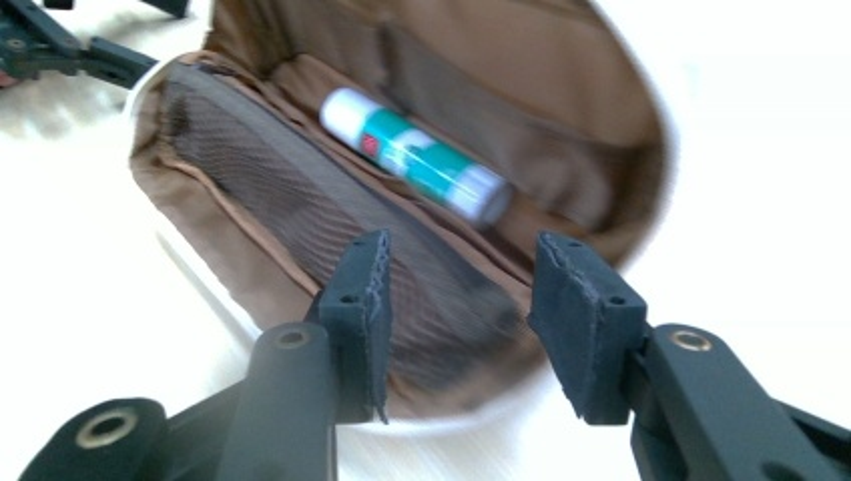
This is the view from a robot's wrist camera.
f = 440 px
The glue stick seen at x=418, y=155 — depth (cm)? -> That's 18.8 cm.
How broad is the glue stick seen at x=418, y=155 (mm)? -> That'd be about 23 mm.
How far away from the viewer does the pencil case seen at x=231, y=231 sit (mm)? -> About 190 mm from the camera.
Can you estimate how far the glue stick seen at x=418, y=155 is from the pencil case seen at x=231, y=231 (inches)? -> About 3.5 in.
